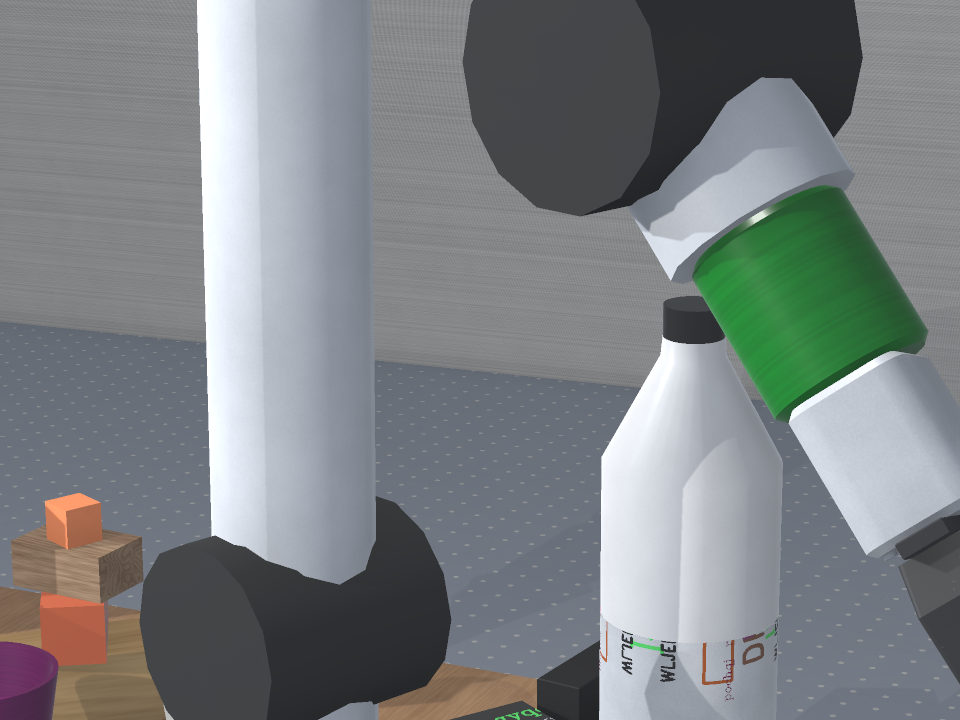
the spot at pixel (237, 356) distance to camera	1.13 m.
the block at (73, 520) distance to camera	1.53 m.
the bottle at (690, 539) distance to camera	1.25 m.
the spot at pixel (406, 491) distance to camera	4.12 m.
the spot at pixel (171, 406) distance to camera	4.57 m.
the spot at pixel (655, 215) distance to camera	0.90 m.
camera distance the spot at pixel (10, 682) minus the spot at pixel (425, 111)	-3.21 m.
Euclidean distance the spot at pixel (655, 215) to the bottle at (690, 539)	0.38 m.
